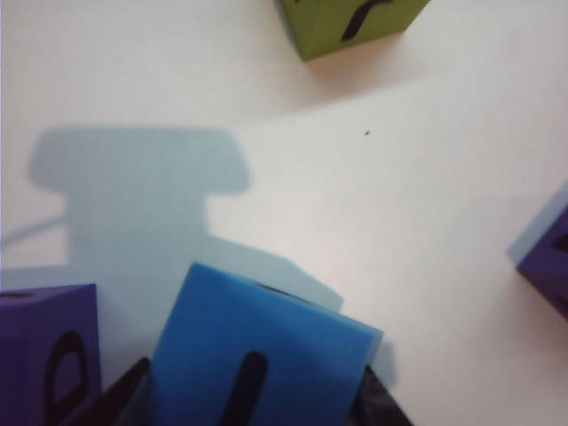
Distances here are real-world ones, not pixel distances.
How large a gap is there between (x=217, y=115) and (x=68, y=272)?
87mm

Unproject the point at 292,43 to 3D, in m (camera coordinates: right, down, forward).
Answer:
(0.000, -0.075, 0.177)

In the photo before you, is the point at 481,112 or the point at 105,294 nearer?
the point at 105,294

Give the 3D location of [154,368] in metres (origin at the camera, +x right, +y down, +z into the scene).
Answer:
(-0.032, 0.036, 0.095)

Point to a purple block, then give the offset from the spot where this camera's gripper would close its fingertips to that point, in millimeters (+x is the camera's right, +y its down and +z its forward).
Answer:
(45, 356), offset (-63, 4, 24)

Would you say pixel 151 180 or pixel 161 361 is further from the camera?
pixel 151 180

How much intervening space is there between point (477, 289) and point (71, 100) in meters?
0.19

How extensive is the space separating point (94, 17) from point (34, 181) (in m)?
0.07

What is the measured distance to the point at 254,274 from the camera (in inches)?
6.62

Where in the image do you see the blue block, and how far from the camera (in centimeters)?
[267, 356], 9.1 centimeters

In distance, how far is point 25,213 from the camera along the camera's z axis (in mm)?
160

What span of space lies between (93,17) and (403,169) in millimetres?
146

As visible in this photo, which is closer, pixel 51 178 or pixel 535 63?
pixel 51 178

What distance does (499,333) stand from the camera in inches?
7.00

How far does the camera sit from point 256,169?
17.1cm

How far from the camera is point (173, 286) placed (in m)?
0.16

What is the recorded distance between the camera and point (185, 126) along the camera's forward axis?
16.9 centimetres

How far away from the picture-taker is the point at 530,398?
177mm

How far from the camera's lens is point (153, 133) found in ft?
0.55
